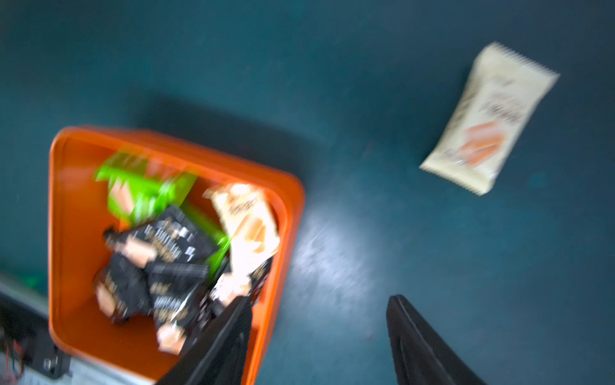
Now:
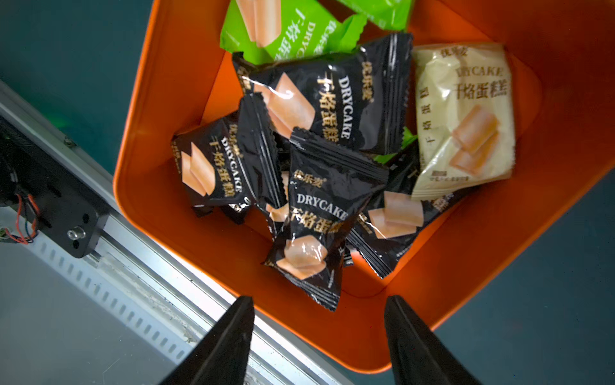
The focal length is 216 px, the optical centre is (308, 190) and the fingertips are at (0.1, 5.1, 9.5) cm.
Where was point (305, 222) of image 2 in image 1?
[162, 314]
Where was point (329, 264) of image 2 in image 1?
[189, 336]
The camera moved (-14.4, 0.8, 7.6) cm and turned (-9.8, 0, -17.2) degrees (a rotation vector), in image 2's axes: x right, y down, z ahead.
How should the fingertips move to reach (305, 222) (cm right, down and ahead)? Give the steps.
Same point in image 1: (162, 314)
Lens distortion: small
With the camera's turn undone = (162, 314) rotated by (9.8, 0, 17.2) degrees = (148, 225)
Parallax in x = 148 - 305 = -157 px
Pixels from centre = 148 - 308 = -160 px
Depth = (focal length × move right - pixels from centre × move ahead) / parallax = (216 × (-14.4) - (-160) × 7.6) / (-157) = (-3110.4 - (-1216)) / (-157) = -1894.4 / (-157) = 12.1 cm
Right of the camera ≈ -0.2 cm
Down from the camera ≈ 1.6 cm
From the fingertips = (right, down, depth) - fingertips = (-0.2, 1.6, 12.1) - (0.1, 5.1, 9.5) = (-0.3, -3.5, 2.6) cm
If I closed now, would that point be between the fingertips? no
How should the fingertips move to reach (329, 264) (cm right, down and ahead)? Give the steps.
Same point in image 1: (189, 336)
Lens distortion: small
With the camera's turn undone = (189, 336) rotated by (9.8, 0, 17.2) degrees = (169, 251)
Parallax in x = 169 - 329 = -160 px
Pixels from centre = 169 - 308 = -139 px
Depth = (focal length × move right - pixels from centre × move ahead) / parallax = (216 × (-14.4) - (-139) × 7.6) / (-160) = (-3110.4 - (-1056.4)) / (-160) = -2054 / (-160) = 12.8 cm
Right of the camera ≈ 1.3 cm
Down from the camera ≈ 4.1 cm
From the fingertips = (right, down, depth) - fingertips = (1.3, 4.1, 12.8) - (0.1, 5.1, 9.5) = (1.2, -1.0, 3.3) cm
If I closed now, would that point be between the fingertips? no
